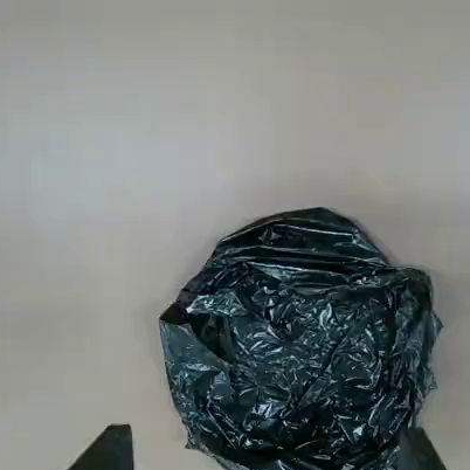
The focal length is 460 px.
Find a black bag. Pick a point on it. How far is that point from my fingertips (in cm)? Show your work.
Where the fingertips would meet: at (269, 434), depth ~ 15.6 cm
Black bag: at (297, 341), depth ~ 56.4 cm
Ahead = object depth - fingertip depth = 56.4 - 15.6 = 40.8 cm
Right of the fingertips ~ 1.4 cm
Down from the fingertips ~ 1.7 cm
Straight-line distance = sqrt(ahead**2 + right**2 + down**2) = sqrt(40.8**2 + 1.4**2 + 1.7**2) = 40.9 cm
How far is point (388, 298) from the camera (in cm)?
55.7
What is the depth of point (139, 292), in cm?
56.9
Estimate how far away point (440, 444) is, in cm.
61.9
